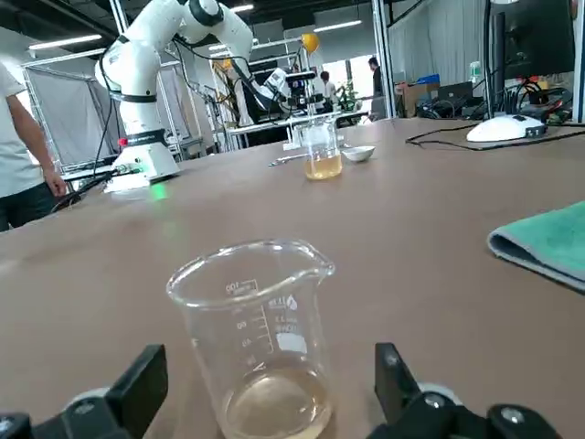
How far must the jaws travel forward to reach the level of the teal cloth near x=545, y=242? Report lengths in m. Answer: 0.085 m.
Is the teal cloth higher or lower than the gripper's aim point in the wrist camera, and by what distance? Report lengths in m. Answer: 0.030 m up.
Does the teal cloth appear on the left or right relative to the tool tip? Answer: Right.
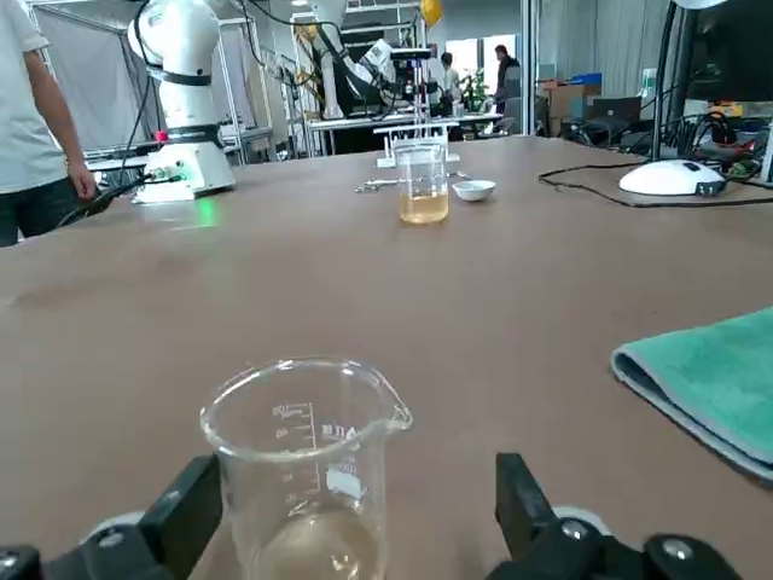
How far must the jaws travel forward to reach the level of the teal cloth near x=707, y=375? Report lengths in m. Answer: 0.088 m.
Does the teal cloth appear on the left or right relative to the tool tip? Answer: Right.
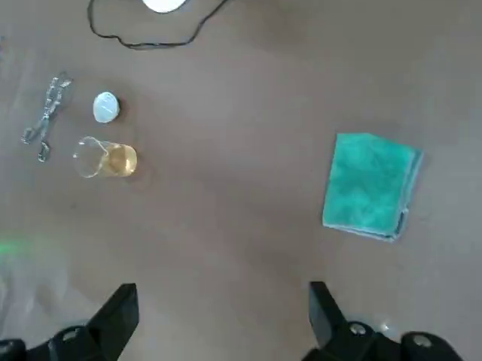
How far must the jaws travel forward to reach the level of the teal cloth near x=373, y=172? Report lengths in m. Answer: 0.276 m.
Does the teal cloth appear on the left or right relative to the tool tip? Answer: Right.
